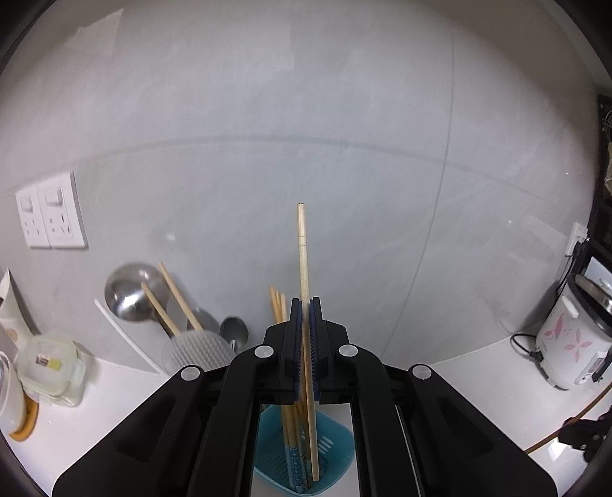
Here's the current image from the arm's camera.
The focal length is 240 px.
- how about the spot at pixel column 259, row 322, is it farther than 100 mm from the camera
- yes
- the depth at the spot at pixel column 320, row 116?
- 166 mm from the camera.
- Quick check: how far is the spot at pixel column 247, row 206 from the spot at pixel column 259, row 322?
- ~135 mm
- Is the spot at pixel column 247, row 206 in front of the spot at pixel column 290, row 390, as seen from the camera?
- no
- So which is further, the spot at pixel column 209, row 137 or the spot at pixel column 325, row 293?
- The spot at pixel column 325, row 293.
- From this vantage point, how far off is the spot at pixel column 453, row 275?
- The depth is 260 mm.
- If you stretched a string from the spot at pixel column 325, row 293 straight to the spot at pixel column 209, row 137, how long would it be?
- Around 189 mm.
